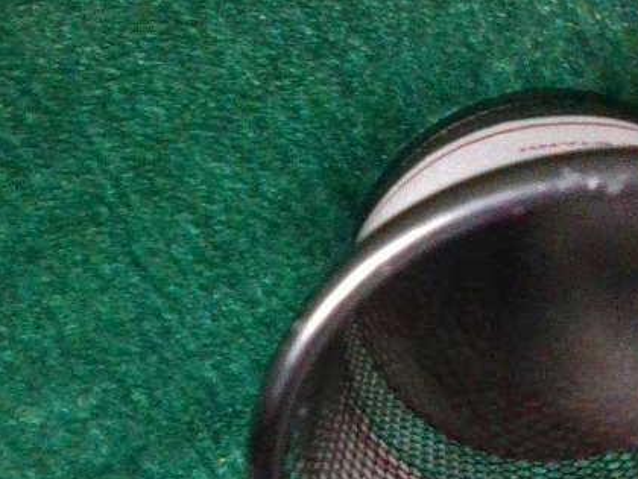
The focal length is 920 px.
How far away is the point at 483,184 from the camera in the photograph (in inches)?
4.35

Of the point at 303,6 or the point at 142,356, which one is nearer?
the point at 303,6

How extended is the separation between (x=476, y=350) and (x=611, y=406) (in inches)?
1.21

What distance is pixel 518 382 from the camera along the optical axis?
204mm

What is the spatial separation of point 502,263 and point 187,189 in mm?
70

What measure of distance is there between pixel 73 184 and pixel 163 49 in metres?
0.037

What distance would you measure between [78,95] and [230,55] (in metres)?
0.035

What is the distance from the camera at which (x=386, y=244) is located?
0.113 metres

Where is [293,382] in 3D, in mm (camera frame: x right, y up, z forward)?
(-3, -18, 116)

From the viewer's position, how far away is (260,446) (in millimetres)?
119

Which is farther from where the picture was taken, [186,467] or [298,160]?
[186,467]

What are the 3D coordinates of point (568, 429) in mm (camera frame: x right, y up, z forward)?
(54, -41, 201)

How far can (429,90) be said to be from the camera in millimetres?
195

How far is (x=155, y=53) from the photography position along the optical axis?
19.8cm

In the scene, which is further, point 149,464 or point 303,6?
point 149,464

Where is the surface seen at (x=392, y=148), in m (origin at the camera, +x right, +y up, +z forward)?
(0.016, 0.019, 0.198)

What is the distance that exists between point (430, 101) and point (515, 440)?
0.246 ft

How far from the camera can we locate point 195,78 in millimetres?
198

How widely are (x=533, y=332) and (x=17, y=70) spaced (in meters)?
0.126

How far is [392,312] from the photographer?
202 mm

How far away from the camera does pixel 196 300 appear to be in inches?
8.31
